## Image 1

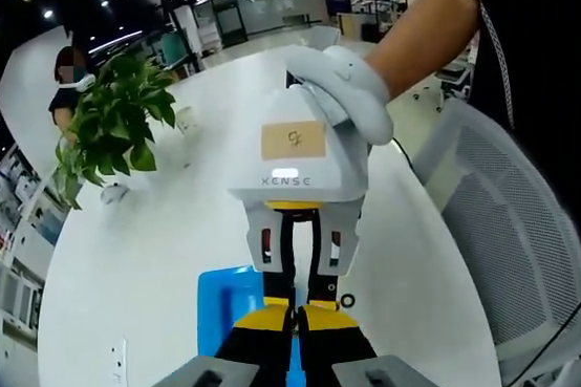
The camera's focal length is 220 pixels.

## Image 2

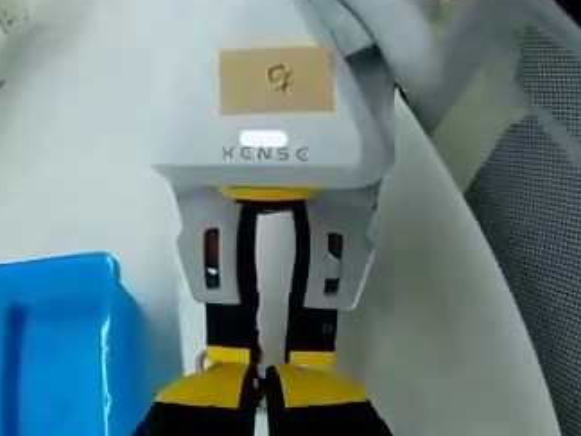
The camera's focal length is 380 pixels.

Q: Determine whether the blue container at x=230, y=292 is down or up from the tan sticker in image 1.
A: down
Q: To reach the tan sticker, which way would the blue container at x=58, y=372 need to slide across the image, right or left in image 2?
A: right
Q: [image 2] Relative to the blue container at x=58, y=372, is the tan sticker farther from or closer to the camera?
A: closer
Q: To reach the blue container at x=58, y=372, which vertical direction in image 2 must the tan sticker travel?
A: down
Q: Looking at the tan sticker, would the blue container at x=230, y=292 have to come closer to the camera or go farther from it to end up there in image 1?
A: closer
